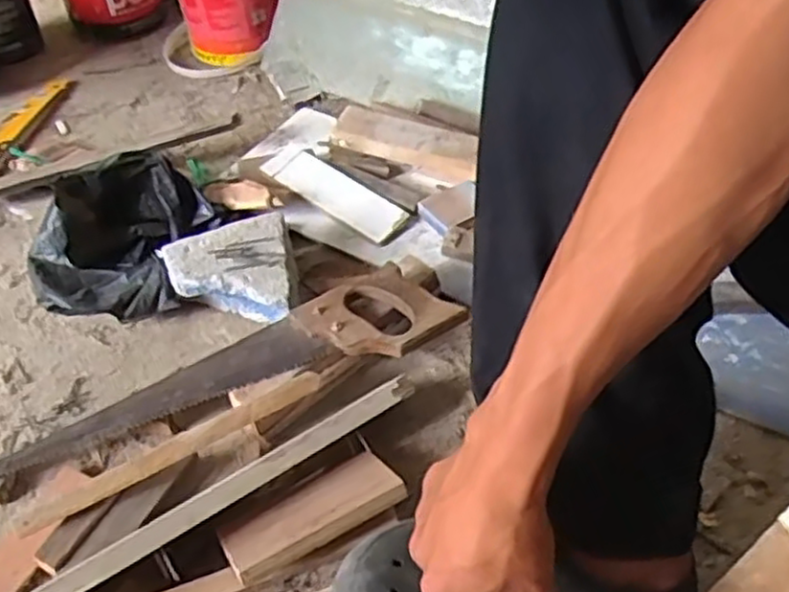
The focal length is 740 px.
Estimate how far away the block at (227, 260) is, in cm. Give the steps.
Endpoints: (158, 257), (293, 258)
Actual size ≈ 13.9 cm
Apparent size = √((293 - 158)² + (258 - 257)²) = 135 px
Distance = focal length × actual size / apparent size = 740 × 13.9 / 135 = 76.2 cm
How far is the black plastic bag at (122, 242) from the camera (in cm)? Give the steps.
Endpoints: (42, 219), (216, 218)
Actual size ≈ 18.4 cm
Apparent size = √((216 - 42)² + (219 - 218)²) = 174 px
Distance = focal length × actual size / apparent size = 740 × 18.4 / 174 = 78.3 cm
